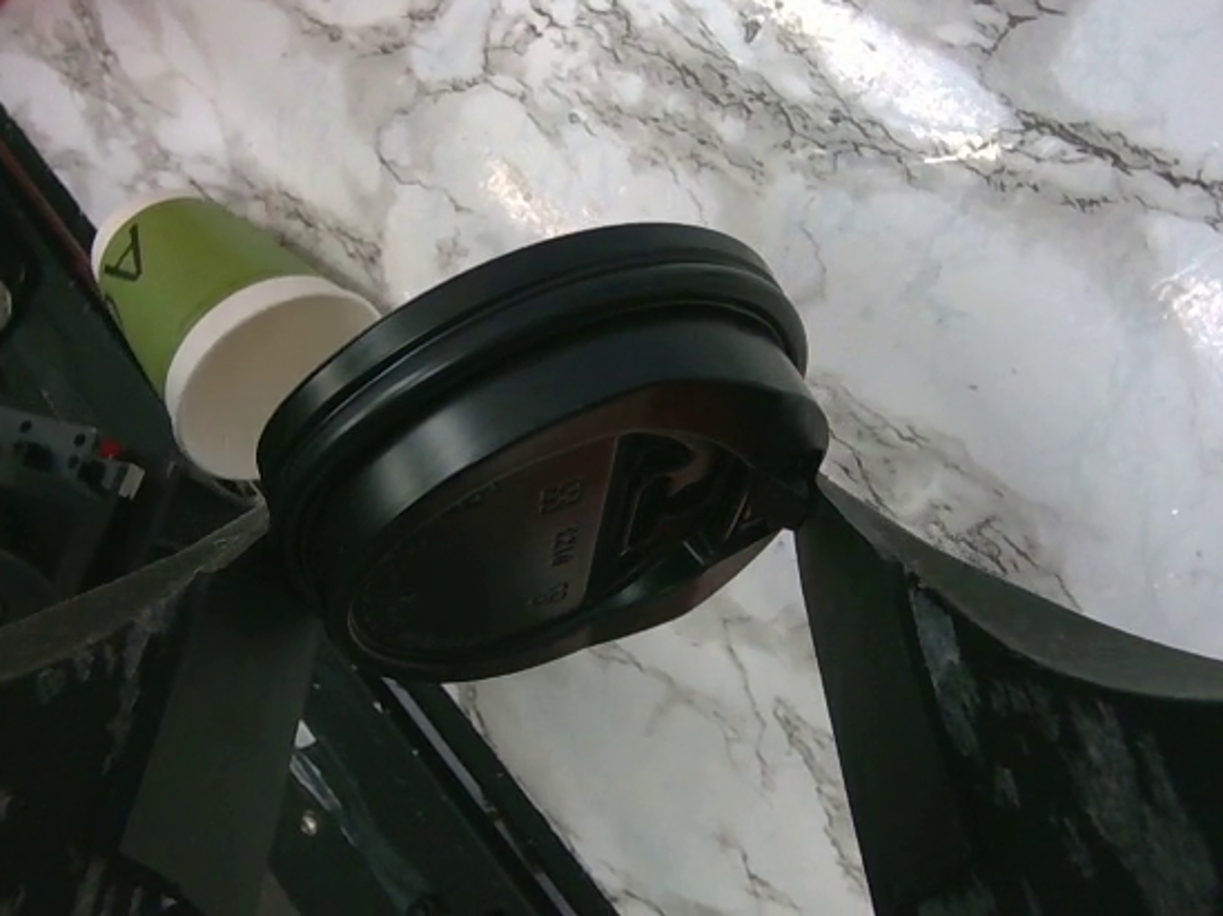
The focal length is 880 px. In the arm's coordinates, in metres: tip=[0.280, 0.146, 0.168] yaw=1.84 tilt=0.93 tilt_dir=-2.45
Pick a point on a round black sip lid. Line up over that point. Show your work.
Round black sip lid: pixel (562, 442)
Spot straight below the gripper: (565, 501)
Error right in the picture ≈ 0.024 m
Error up in the picture ≈ 0.016 m
Picture right, in the arm's axes = (cos(yaw), sin(yaw)) = (cos(1.84), sin(1.84)) = (-0.266, 0.964)
Picture up, in the arm's axes = (-sin(yaw), cos(yaw)) = (-0.964, -0.266)
Move = error right × picture right + error up × picture up = 0.024 × (-0.266, 0.964) + 0.016 × (-0.964, -0.266) = (-0.022, 0.019) m
Goal = tip + move = (0.280, 0.146) + (-0.022, 0.019) = (0.258, 0.165) m
Length of the move = √((-0.022)² + 0.019²) = 0.029 m
Lined up before moving (within 0.02 m)? 0.029 ≥ 0.02, so no
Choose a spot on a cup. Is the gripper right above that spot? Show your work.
Cup: pixel (226, 315)
Spot straight below the gripper: (565, 501)
Error right in the picture ≈ -0.160 m
Error up in the picture ≈ 0.037 m
Picture right, in the arm's axes = (cos(yaw), sin(yaw)) = (cos(1.84), sin(1.84)) = (-0.266, 0.964)
Picture up, in the arm's axes = (-sin(yaw), cos(yaw)) = (-0.964, -0.266)
Move = error right × picture right + error up × picture up = -0.160 × (-0.266, 0.964) + 0.037 × (-0.964, -0.266) = (0.007, -0.164) m
Goal = tip + move = (0.280, 0.146) + (0.007, -0.164) = (0.287, -0.018) m
Length of the move = √(0.007² + (-0.164)²) = 0.164 m
Lined up (within 0.02 m)? 0.164 ≥ 0.02, so no
